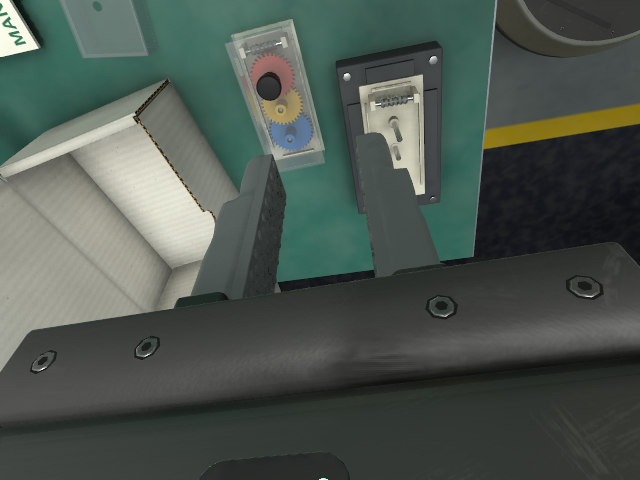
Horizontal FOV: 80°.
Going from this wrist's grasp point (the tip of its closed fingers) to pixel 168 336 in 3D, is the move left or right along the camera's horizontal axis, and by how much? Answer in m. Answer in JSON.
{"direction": "left", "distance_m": 0.027}

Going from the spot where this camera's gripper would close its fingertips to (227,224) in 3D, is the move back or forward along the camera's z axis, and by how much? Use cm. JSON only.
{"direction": "back", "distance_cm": 3.6}

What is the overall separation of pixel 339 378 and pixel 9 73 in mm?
484

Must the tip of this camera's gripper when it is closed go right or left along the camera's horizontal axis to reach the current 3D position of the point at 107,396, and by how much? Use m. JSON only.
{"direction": "left", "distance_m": 0.034}

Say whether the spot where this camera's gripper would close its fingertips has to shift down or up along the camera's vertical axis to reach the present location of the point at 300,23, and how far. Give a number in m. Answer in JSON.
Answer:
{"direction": "up", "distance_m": 0.168}

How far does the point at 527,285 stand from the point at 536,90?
4.380 feet

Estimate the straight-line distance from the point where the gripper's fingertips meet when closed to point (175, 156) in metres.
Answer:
0.244

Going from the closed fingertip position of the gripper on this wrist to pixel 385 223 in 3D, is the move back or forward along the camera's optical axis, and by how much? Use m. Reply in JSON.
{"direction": "back", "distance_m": 0.053}

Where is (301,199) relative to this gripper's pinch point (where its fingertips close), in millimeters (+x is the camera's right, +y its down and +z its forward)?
(-23, -21, 321)

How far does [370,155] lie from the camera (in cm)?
12.6

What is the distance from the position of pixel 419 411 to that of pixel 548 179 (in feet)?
5.065

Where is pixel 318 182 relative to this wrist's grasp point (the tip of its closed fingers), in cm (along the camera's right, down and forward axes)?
(-0.1, -4.0, 30.5)

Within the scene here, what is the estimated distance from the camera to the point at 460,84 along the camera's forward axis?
14.98 inches

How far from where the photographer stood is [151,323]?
7.1cm

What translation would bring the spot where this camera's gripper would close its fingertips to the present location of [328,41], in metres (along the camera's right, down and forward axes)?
(0.008, -0.157, 0.206)

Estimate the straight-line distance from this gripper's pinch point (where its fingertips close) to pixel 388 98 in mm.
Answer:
228

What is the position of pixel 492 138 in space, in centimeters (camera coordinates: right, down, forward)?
(56.6, -33.3, 125.0)

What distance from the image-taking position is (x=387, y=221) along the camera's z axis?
0.321ft

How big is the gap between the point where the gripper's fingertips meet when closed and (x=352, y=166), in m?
0.270

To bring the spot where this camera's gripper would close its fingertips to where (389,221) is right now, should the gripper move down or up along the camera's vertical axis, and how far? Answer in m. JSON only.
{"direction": "down", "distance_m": 0.024}
